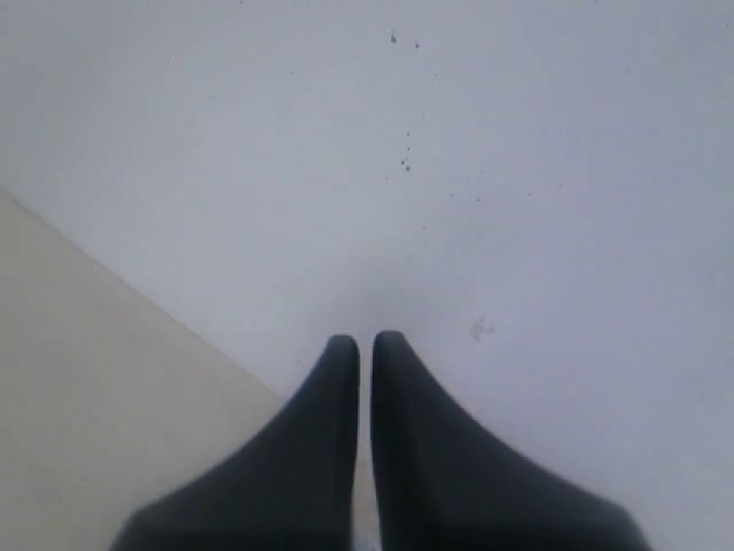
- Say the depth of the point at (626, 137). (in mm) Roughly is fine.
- 636 millimeters
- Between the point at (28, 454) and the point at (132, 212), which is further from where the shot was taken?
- the point at (132, 212)
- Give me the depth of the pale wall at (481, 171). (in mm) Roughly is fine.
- 644 millimeters
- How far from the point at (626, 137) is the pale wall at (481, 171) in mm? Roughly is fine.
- 164 millimeters
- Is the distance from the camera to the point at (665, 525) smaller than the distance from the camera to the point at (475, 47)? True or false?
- false
